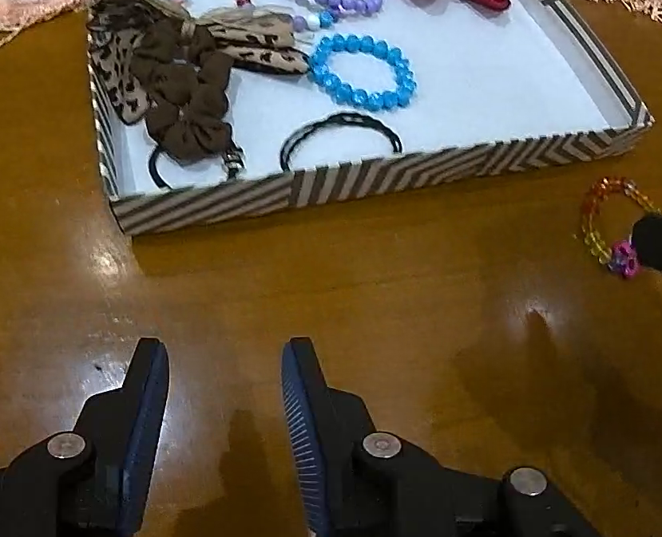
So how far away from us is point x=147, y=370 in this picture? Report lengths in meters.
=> Around 0.100 m
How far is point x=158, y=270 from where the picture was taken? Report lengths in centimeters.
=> Around 21.2 cm
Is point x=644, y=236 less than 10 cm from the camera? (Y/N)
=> N
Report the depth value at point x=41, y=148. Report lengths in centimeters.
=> Around 22.7 cm
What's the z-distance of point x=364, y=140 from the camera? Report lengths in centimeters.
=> Around 25.5 cm
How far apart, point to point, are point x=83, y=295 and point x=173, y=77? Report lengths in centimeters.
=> Around 11.5 cm
